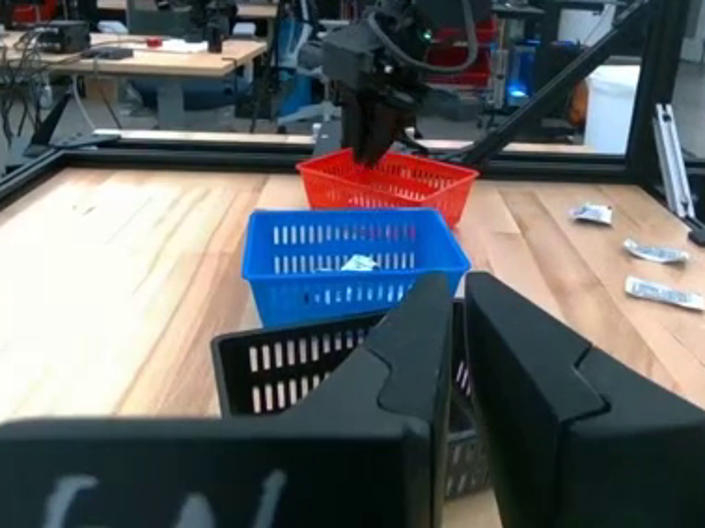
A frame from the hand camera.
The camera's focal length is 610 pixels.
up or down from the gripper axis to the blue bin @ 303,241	down
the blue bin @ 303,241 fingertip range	38.9 cm
